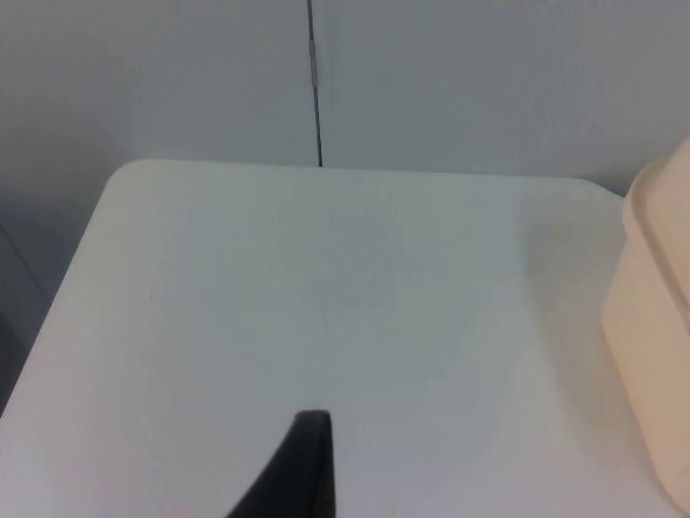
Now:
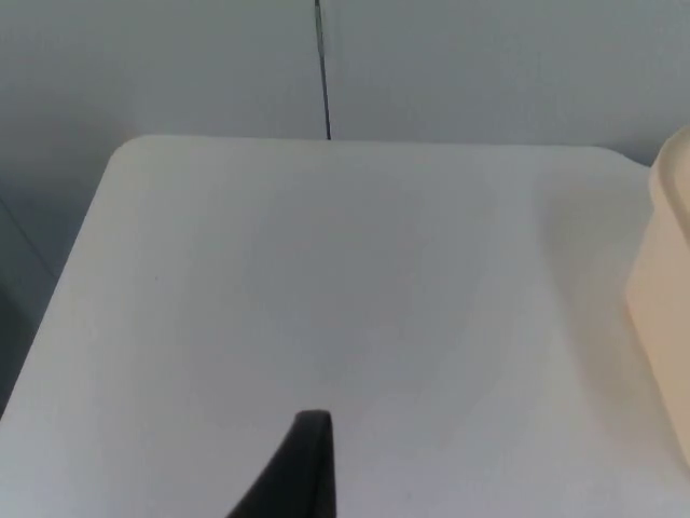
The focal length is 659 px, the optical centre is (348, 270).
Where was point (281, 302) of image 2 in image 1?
[272, 321]
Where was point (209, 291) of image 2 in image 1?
[202, 310]
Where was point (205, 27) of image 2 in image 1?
[204, 58]
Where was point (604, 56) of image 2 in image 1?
[582, 93]
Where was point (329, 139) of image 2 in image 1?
[321, 166]
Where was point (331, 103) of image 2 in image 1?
[323, 131]
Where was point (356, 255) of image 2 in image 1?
[345, 277]
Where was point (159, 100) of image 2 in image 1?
[157, 126]
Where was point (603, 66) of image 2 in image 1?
[581, 102]
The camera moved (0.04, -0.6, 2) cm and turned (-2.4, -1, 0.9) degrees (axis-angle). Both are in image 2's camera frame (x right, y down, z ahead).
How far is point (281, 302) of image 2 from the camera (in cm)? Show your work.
Same point in image 1: (272, 321)
Lens distortion: small
With the camera's turn undone = (272, 321) rotated by (2.4, 1, -0.9) degrees = (284, 294)
Shift in y = 294 - 302 = -8 px, too small to triangulate
Depth ≈ 54.3 cm
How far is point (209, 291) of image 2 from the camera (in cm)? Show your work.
Same point in image 1: (202, 310)
Lens distortion: small
With the camera's turn undone = (202, 310) rotated by (2.4, 1, -0.9) degrees = (215, 284)
Shift in y = 284 - 291 = -7 px, too small to triangulate
Depth ≈ 55.1 cm
